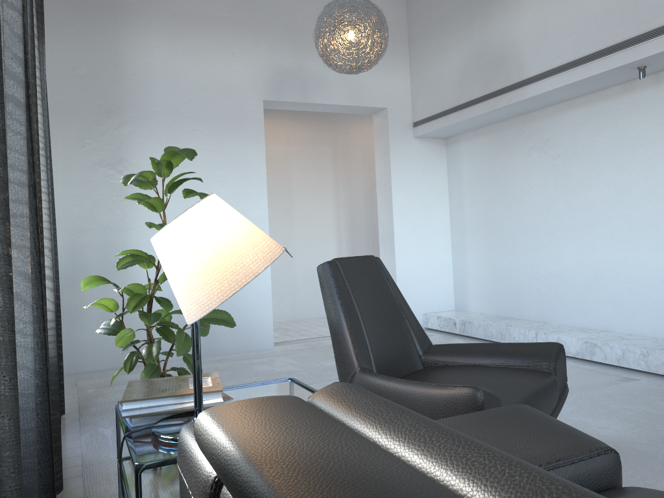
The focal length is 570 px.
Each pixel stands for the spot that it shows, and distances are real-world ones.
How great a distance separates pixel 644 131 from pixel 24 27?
3851 mm

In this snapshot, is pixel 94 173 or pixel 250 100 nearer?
pixel 94 173

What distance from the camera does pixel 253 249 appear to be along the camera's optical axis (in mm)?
1428

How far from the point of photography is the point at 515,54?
4369 mm

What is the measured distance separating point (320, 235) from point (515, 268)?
8.65 ft

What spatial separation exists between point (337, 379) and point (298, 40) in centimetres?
311

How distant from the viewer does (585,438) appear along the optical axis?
130cm

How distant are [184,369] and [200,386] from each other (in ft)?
3.30

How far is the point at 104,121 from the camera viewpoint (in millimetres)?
4504

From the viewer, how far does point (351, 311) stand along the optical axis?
217cm

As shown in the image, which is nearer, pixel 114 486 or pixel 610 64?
pixel 114 486

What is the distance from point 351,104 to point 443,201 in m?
1.36

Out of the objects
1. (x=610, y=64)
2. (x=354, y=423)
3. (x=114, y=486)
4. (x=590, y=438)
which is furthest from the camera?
(x=610, y=64)

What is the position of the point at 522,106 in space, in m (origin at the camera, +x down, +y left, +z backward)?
(-0.94, -1.51, -4.55)

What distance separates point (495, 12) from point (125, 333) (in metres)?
3.74

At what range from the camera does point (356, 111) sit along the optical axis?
5696 millimetres

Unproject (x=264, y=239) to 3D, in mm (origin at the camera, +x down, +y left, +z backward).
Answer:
(35, 173, -1481)

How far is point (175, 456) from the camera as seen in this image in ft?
4.26

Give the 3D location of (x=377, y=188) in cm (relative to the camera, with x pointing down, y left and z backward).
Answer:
(-38, -46, -582)

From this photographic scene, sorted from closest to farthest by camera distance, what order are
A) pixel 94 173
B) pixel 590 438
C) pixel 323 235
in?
1. pixel 590 438
2. pixel 94 173
3. pixel 323 235

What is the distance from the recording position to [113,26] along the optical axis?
4567mm

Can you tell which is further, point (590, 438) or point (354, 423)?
point (590, 438)

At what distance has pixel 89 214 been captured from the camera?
14.5 ft
